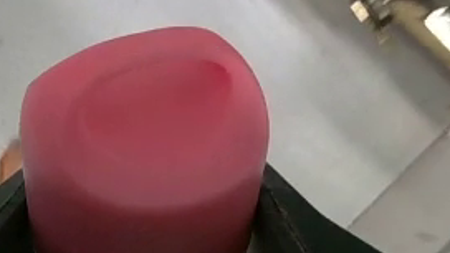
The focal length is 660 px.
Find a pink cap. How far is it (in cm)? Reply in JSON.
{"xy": [146, 128], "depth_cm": 10.7}
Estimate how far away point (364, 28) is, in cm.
33.3
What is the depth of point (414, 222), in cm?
35.7
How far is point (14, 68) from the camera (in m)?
0.33
